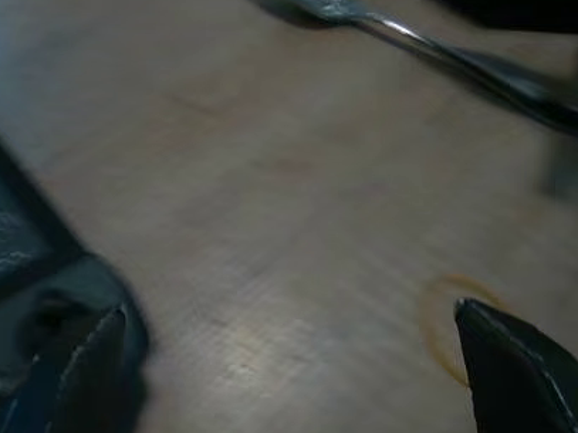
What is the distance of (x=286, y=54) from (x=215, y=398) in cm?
17.0

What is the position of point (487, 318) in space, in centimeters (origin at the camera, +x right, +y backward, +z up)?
(3.4, -10.0, -1.7)

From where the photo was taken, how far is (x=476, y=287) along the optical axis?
0.211 metres

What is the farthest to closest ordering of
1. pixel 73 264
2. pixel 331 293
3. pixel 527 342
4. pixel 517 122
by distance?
pixel 517 122
pixel 331 293
pixel 73 264
pixel 527 342

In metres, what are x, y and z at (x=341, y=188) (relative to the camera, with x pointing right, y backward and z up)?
(0.020, -0.231, 0.011)

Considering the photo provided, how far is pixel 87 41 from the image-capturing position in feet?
0.862

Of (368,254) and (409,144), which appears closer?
(368,254)

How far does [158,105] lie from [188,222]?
0.063 m

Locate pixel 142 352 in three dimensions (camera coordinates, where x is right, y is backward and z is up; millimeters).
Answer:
(-40, -153, -37)

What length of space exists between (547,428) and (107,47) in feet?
0.800

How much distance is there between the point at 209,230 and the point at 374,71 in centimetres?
12.1

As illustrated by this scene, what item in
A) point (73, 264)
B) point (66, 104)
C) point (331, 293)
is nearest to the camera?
point (73, 264)

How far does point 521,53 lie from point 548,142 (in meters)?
0.064

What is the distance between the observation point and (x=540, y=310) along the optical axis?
0.208 metres

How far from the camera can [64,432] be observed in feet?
0.231

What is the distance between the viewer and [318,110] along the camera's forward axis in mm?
257

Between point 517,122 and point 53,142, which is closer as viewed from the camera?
point 53,142

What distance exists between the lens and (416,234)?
0.728ft

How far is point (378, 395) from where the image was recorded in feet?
0.590

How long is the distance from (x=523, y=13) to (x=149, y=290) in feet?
0.666

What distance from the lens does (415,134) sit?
256 millimetres

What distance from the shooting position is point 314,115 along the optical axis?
25.5 cm

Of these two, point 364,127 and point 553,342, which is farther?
point 364,127
